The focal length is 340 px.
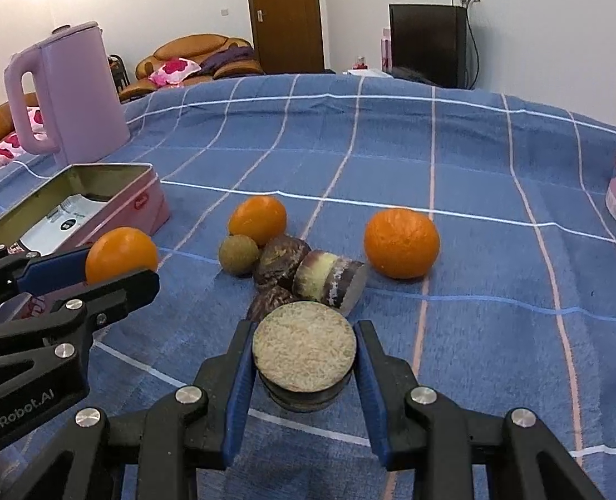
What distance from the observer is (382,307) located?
188mm

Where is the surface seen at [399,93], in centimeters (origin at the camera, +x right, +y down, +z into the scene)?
(10.7, -18.1, 35.6)

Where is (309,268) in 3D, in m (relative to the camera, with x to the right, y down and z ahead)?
(0.001, 0.010, 0.178)

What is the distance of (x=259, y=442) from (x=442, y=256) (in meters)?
0.160

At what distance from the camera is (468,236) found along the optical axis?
22.9cm

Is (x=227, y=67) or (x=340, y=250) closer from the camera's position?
(x=340, y=250)

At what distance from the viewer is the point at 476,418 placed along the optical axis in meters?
0.071

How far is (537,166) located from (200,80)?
3.131 m

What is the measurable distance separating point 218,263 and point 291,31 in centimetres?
440.4

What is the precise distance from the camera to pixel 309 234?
24.8 centimetres

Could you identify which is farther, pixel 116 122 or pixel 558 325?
pixel 116 122

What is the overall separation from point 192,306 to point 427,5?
181.6 cm

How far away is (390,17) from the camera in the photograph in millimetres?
1711

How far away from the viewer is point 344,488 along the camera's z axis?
0.373 feet

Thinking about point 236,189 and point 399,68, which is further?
point 399,68

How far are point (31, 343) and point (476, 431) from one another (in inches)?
5.40

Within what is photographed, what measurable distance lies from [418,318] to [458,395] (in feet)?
0.167

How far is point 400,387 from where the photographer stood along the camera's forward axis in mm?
83

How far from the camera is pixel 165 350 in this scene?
0.568 feet

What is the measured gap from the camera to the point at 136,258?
147 mm

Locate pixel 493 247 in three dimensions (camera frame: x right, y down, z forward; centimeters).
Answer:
(13.1, -0.1, 21.6)

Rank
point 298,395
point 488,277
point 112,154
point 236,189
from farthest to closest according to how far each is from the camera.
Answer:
point 112,154, point 236,189, point 488,277, point 298,395

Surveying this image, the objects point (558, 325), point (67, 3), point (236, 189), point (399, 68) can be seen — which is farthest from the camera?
point (67, 3)
